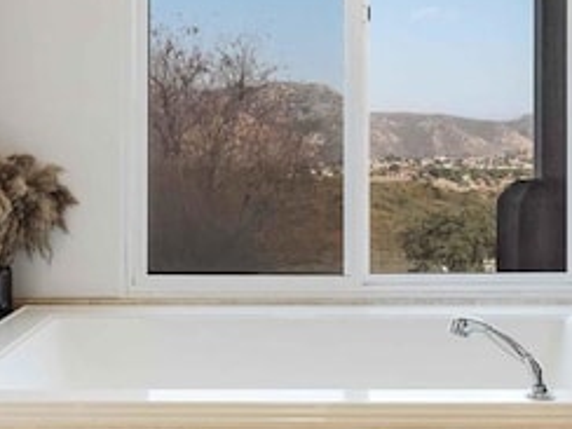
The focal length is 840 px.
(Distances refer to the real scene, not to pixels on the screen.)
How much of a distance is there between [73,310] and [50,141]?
0.51 meters

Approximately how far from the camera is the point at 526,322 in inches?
96.0

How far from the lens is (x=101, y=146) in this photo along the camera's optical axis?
2.54m

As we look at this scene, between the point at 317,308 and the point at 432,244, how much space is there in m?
0.42

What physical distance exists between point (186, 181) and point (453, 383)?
99 centimetres

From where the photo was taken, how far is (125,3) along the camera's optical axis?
252cm

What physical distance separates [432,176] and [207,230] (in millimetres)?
721

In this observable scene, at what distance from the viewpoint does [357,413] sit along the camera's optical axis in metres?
1.60

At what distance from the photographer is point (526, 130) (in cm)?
264

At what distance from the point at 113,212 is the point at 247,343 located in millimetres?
568

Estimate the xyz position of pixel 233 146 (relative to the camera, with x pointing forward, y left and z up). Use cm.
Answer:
(262, 17, 21)

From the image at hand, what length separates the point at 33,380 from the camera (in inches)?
85.1

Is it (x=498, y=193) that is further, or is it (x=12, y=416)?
(x=498, y=193)

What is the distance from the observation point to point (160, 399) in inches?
64.1

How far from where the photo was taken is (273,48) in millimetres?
2588

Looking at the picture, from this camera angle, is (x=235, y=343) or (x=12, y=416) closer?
(x=12, y=416)

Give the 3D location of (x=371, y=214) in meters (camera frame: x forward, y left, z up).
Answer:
(2.64, -0.27, 0.00)

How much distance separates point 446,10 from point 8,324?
1593mm

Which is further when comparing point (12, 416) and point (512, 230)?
point (512, 230)

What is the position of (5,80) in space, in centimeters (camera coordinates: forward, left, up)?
(253, 85, 41)

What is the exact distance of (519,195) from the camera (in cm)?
265
